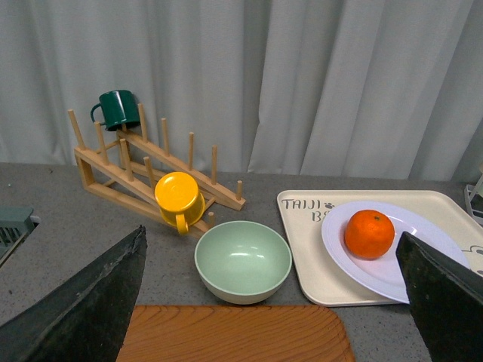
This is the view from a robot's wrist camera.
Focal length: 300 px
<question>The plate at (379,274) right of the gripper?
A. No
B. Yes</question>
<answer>B</answer>
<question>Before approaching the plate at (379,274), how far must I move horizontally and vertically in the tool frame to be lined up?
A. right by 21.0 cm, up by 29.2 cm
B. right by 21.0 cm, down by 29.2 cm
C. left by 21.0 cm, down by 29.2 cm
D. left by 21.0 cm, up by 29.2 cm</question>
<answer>B</answer>
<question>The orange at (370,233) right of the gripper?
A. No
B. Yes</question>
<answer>B</answer>
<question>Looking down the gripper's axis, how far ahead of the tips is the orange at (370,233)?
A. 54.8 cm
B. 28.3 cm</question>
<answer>B</answer>
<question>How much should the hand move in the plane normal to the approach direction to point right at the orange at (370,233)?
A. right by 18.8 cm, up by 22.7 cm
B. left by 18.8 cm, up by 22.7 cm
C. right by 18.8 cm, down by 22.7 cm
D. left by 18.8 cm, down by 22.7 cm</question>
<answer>C</answer>
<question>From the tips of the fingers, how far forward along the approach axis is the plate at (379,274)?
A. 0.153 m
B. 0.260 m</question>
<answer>B</answer>
